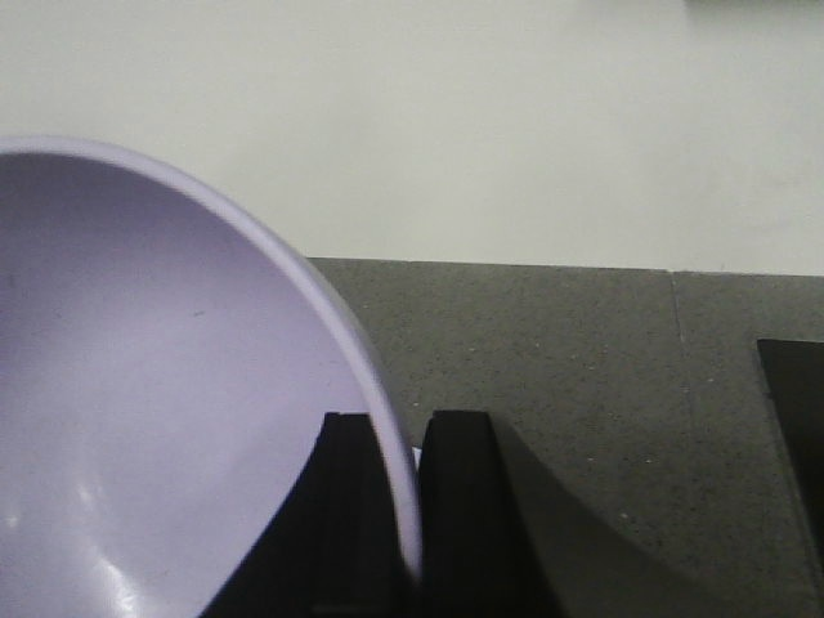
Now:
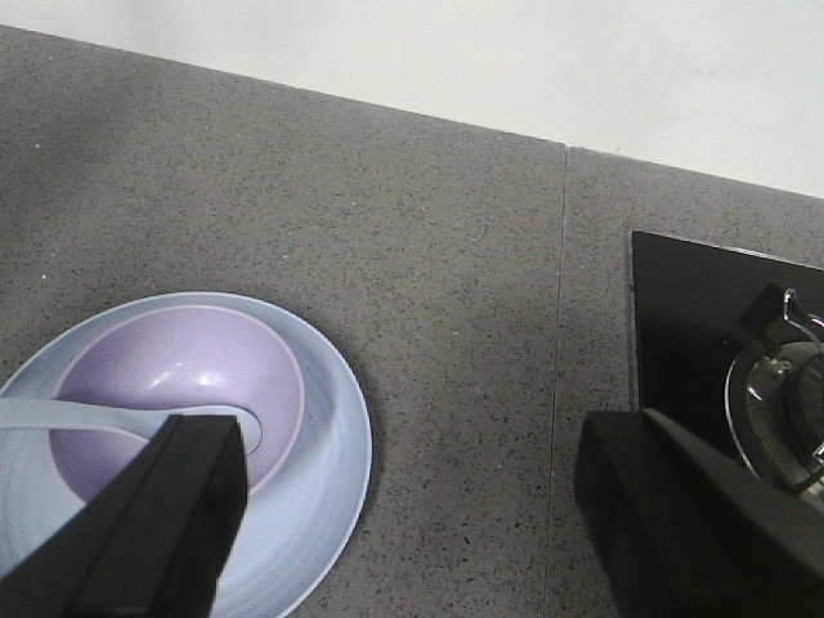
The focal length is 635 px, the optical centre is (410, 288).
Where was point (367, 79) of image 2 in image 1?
[470, 242]
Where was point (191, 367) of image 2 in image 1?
hidden
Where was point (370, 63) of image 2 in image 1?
[470, 229]
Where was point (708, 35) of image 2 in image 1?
[783, 148]
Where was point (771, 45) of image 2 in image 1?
out of view
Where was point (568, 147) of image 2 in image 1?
[671, 272]
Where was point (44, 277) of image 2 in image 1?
hidden
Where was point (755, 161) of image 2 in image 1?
out of view
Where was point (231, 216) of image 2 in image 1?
hidden
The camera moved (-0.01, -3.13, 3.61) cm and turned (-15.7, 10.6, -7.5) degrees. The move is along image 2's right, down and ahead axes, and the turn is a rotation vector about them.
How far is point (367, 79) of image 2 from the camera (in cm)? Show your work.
In image 1: (470, 242)
Lens distortion: small
With the camera's turn undone = (470, 242) rotated by (15.7, -10.6, 7.5) degrees = (370, 60)
Shift in y = 60 - 79 = -19 px
Pixels from centre = 60 - 288 = -228 px
Depth = (focal length × move down - pixels from centre × move ahead) / shift = (635 × (-3.13) - (-228) × 3.61) / (-19) = (-1987.55 - (-823.08)) / (-19) = -1164.47 / (-19) = 61.3 cm
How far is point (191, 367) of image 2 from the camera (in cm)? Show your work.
In image 1: hidden, so can't triangulate
Depth ≈ 40.3 cm
